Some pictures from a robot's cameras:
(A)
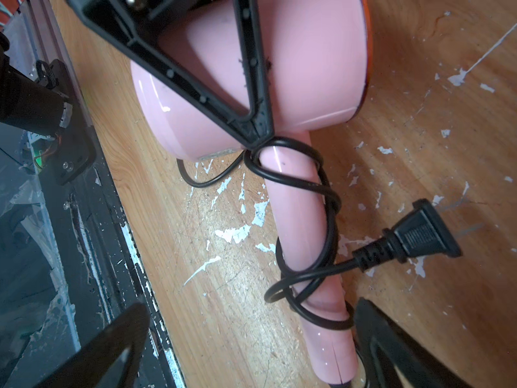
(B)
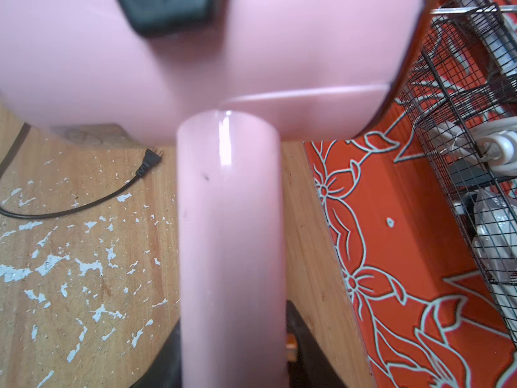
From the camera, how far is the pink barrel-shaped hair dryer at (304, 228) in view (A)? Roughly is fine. 5 in
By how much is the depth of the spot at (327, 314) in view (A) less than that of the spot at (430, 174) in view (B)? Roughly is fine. 13 in
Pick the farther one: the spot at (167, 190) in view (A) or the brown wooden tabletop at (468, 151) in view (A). the spot at (167, 190) in view (A)
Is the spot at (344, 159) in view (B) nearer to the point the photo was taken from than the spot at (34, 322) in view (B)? no
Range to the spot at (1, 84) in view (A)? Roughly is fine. 10 in
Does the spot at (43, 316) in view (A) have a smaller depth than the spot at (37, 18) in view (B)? no
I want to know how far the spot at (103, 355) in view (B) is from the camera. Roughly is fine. 10 in
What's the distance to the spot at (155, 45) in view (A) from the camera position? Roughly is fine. 3 in
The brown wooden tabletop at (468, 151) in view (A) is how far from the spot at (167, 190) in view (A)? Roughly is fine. 11 in
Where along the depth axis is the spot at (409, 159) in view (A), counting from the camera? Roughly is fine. 7 in
